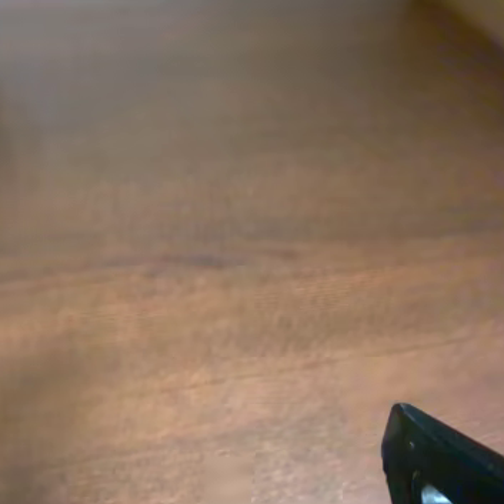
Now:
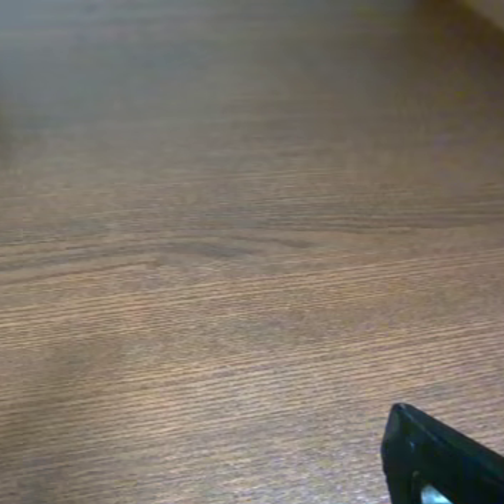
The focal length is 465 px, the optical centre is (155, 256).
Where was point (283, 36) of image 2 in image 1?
[278, 45]
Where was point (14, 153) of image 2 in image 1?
[15, 164]
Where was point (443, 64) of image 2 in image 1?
[434, 74]
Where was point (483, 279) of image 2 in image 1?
[466, 288]
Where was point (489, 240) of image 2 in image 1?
[472, 250]
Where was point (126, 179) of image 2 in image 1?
[123, 190]
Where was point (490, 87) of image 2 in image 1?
[479, 97]
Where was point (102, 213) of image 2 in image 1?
[100, 224]
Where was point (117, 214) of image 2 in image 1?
[115, 225]
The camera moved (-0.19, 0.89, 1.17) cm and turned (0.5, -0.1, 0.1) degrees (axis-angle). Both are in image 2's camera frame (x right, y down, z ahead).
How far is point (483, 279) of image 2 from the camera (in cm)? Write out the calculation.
Match in image 1: (466, 288)
Lens distortion: small
Corrected for the turn = (466, 288) rotated by (-0.5, 0.1, -0.1) degrees = (467, 292)
Shift in x = 467 − 483 = -16 px
Pixels from centre = 467 − 155 = 312 px
Depth = (focal length × move right − pixels from centre × move ahead) / shift = (465 × (-0.19) − 312 × 1.17) / (-16) = (-88.35 − 365.04) / (-16) = -453.39 / (-16) = 28.3 cm
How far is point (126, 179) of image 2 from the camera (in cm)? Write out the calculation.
Match in image 1: (123, 190)
Lens distortion: small
Corrected for the turn = (123, 190) rotated by (-0.5, 0.1, -0.1) degrees = (124, 194)
Shift in y = 194 − 179 = 15 px
Pixels from centre = 194 − 256 = -62 px
Depth = (focal length × move down − pixels from centre × move ahead) / shift = (465 × 0.89 − (-62) × 1.17) / 15 = (413.85 − (-72.54)) / 15 = 486.39 / 15 = 32.4 cm
